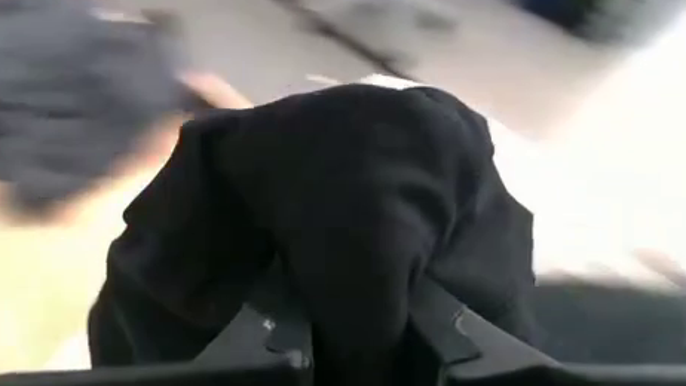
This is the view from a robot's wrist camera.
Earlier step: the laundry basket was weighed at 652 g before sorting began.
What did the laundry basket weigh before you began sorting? The laundry basket weighed 652 g.
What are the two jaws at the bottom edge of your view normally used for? They are used for gripping and holding objects.
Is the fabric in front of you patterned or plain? Plain, with soft folds
Length of the straight line joining the black garment located at (x=331, y=216) and the surface at (x=553, y=57)? They're about 2.79 metres apart.
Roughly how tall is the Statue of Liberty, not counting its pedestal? About 46 metres
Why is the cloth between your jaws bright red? It isn't red; it's black.
